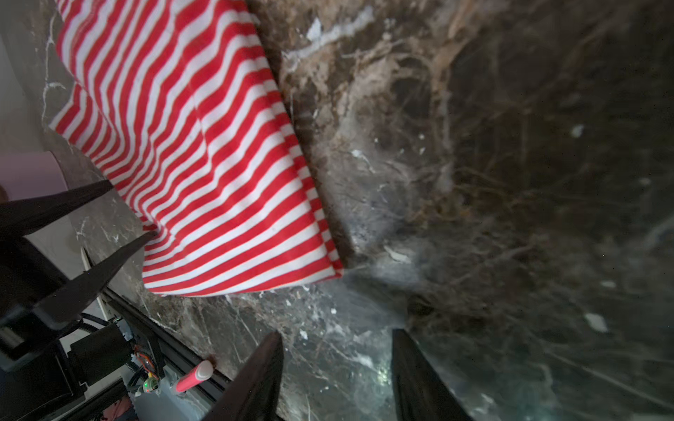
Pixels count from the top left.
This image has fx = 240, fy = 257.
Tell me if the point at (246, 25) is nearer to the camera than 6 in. yes
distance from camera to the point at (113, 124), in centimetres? Looks like 16.5 cm.
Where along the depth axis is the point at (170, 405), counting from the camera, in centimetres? Approximately 36.6 cm.
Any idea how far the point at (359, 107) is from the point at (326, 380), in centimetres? It's about 14.0 cm.
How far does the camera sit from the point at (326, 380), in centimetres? The camera is 13.8 cm from the point at (326, 380).
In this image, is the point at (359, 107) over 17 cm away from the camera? no
